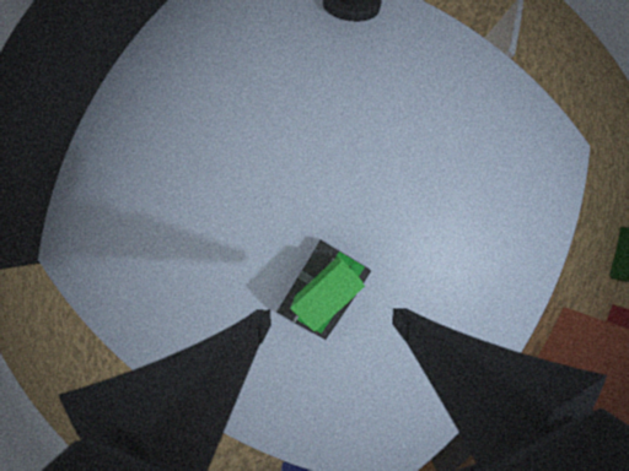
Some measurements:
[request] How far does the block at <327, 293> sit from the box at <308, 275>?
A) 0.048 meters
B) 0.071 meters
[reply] A) 0.048 meters
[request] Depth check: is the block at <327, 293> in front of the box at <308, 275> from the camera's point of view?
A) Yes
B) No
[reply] A) Yes
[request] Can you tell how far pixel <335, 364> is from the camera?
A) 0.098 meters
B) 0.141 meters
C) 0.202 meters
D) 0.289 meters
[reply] D) 0.289 meters
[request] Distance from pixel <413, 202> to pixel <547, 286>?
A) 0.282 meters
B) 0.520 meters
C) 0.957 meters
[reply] A) 0.282 meters
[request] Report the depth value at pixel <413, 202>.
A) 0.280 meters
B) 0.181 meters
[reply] A) 0.280 meters
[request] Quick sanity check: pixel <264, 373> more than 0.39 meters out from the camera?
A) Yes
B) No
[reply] B) No
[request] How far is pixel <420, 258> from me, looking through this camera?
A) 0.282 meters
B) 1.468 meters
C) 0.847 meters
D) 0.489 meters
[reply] A) 0.282 meters
